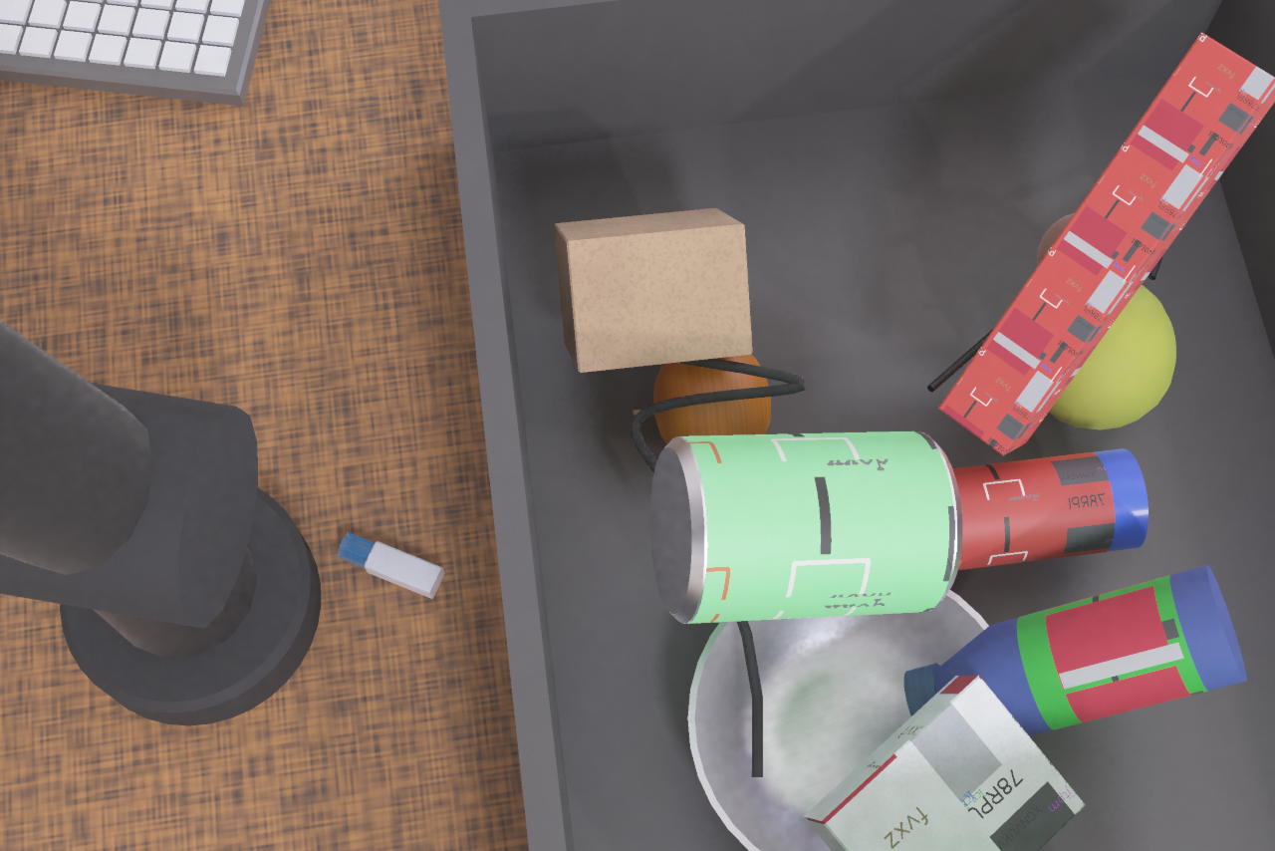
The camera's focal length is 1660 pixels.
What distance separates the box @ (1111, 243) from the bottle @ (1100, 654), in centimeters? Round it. 17 centimetres
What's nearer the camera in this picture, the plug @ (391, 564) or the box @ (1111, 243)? The box
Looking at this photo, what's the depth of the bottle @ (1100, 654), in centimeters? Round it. 66 centimetres
